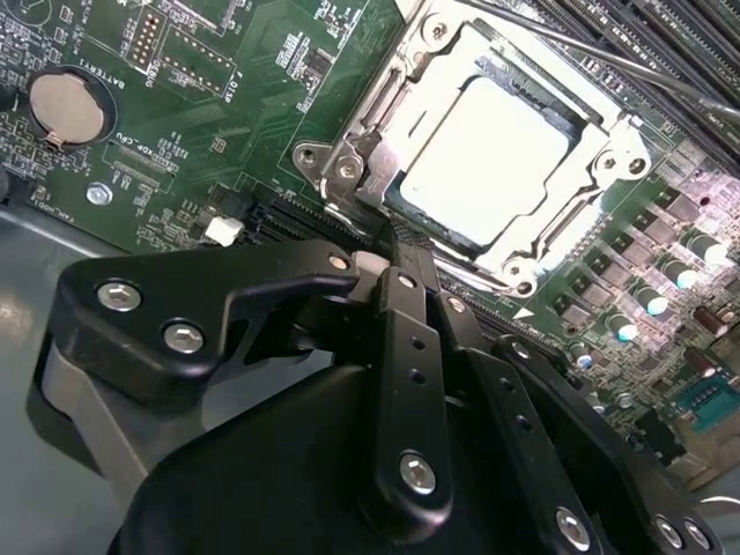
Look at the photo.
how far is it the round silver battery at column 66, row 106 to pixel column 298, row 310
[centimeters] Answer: 9.4
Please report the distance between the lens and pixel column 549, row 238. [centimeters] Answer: 16.0
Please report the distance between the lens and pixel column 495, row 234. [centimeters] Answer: 15.5
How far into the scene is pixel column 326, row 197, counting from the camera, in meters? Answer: 0.149
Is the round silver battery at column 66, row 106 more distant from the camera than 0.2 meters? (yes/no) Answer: no
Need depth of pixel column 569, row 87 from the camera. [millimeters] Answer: 137
